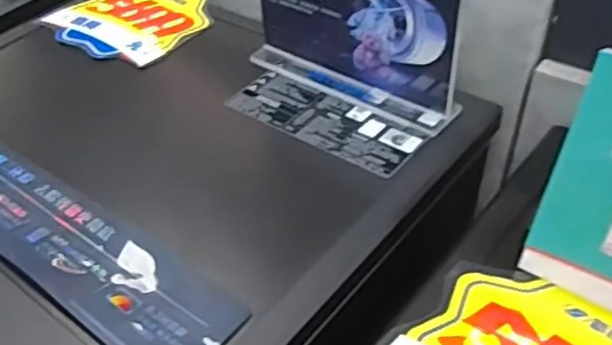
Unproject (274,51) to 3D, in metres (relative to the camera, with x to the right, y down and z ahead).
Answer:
(-0.039, -0.145, 0.783)

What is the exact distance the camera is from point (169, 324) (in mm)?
498

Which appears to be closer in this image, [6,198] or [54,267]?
[54,267]

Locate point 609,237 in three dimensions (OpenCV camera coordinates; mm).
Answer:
(207, 45, 487)

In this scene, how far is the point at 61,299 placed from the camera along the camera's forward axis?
1.660 feet

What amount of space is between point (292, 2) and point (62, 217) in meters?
0.332

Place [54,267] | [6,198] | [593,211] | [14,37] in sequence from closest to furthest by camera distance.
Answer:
[593,211], [54,267], [6,198], [14,37]

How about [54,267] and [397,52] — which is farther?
[397,52]

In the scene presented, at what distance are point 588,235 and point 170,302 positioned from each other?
1.015ft

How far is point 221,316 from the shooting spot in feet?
1.661

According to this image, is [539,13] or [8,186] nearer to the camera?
[8,186]

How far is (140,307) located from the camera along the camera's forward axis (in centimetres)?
50.8

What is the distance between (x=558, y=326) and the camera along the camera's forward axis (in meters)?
0.506

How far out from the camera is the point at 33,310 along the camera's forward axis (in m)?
0.509

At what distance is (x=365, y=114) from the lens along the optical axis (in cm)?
69.4

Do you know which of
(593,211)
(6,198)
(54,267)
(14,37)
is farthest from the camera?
(14,37)

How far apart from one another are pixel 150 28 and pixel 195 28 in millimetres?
65

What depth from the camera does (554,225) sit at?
50.1 cm

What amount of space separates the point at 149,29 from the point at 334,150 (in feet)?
1.113

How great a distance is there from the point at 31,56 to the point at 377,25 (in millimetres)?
430

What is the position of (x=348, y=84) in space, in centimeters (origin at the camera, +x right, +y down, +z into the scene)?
(4.5, -9.7, 72.9)

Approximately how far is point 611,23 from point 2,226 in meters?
0.617

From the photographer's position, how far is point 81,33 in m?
0.825
